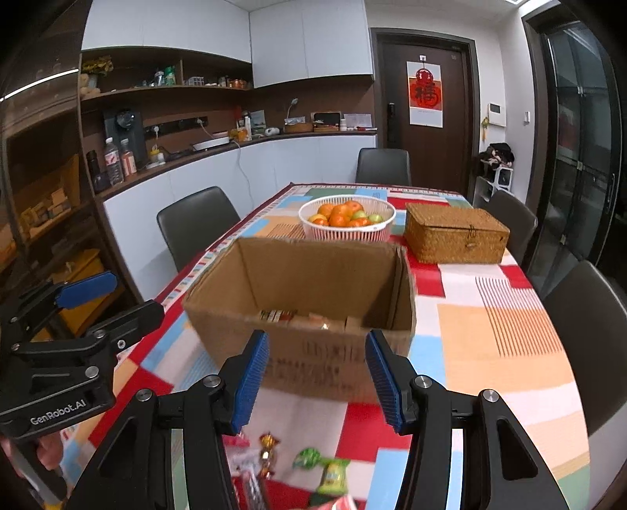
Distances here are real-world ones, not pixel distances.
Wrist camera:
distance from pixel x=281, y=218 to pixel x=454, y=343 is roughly 65.3 centimetres
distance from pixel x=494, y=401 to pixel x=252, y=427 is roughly 28.1 centimetres
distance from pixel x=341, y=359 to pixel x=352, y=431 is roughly 11.7 centimetres
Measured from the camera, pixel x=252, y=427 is 24.8 centimetres away.
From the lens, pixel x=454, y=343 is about 32.7 centimetres away.
